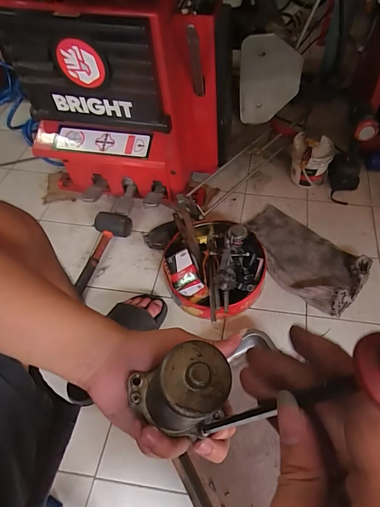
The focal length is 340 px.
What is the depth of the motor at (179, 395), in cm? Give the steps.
Endpoints: (127, 390), (231, 390)
Actual size ≈ 7.4 cm
Size in the image = 231 − 127 = 104 px
Depth = focal length × actual size ÷ size in the image = 340 × 7.4 ÷ 104 = 24.2 cm
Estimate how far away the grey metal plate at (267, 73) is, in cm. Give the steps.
Endpoints: (265, 33), (265, 123)
Actual size ≈ 24.2 cm
Size in the image = 123 − 33 = 90 px
Depth = focal length × actual size ÷ size in the image = 340 × 24.2 ÷ 90 = 91.4 cm
